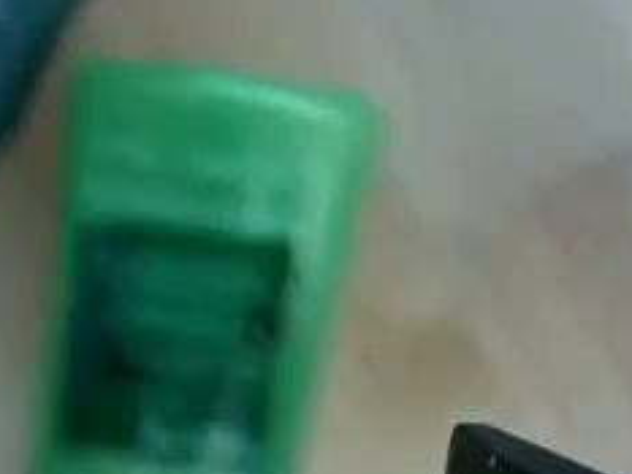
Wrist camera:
How far into the scene is the spot at pixel (503, 153), counting from the camera?
Answer: The camera is 13.0 cm from the spot at pixel (503, 153).
Camera distance of the small green tube near (185, 399)?
Answer: The small green tube near (185, 399) sits about 10.3 cm away.
distance from camera to the spot at pixel (370, 472)?
Answer: It's about 13.7 cm away.
depth from camera for the spot at pixel (28, 391)
Answer: Maybe 12.6 cm.
Along the viewing direction, how far away is the spot at pixel (334, 188)?
Answer: Looks like 10.4 cm.
Where along the depth axis is the spot at pixel (378, 413), counting from the camera?
Answer: I'd say 13.5 cm.
Depth of the spot at pixel (286, 226) from the viewer?
Answer: About 10.2 cm from the camera.
How far from the camera would you say the spot at pixel (410, 28) is?
Answer: Looks like 12.5 cm.
